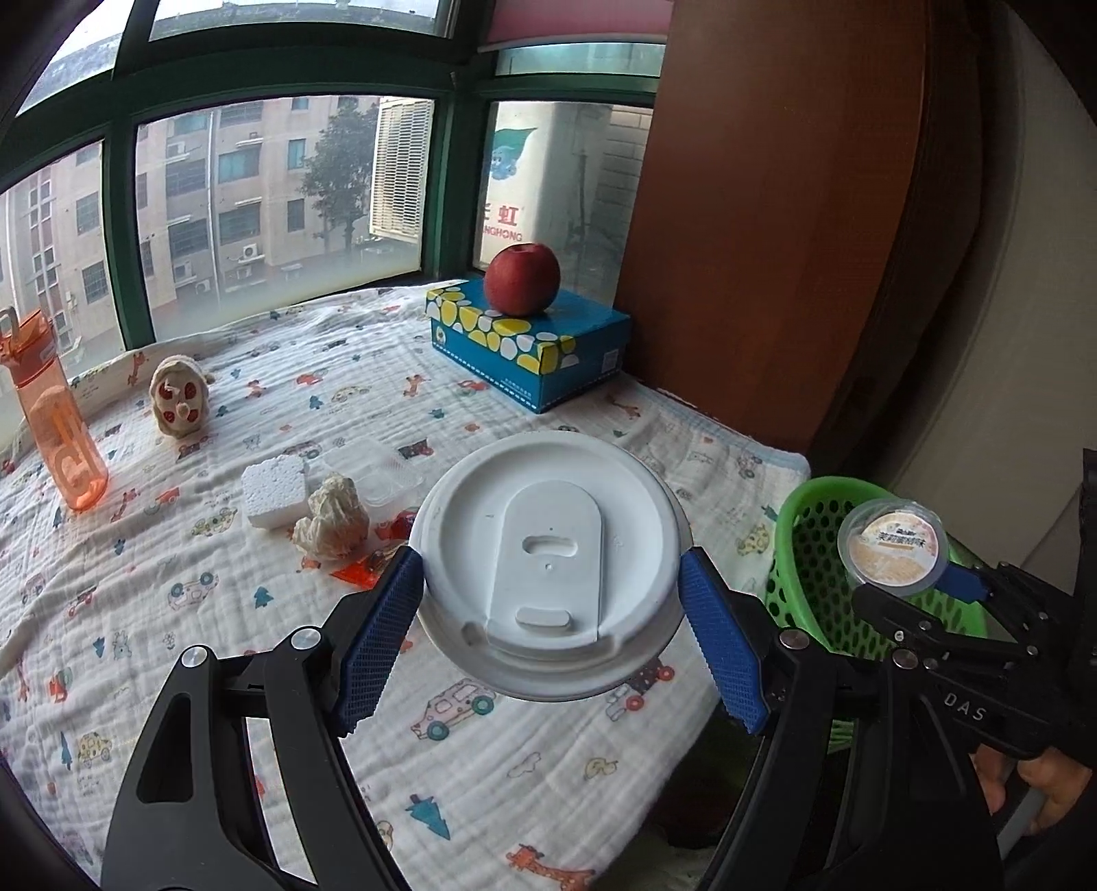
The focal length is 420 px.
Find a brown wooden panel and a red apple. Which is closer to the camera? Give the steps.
Brown wooden panel: pixel (788, 240), depth ≈ 35.2 cm
Red apple: pixel (522, 271), depth ≈ 42.7 cm
Compare the depths: 35.2 < 42.7
Closer: brown wooden panel
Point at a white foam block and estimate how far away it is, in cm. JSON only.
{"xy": [273, 491], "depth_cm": 29.1}
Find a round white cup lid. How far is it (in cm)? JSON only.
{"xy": [548, 569], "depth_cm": 11.3}
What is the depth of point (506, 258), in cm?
42.9
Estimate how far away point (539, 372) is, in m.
0.422
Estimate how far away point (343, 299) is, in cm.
64.7
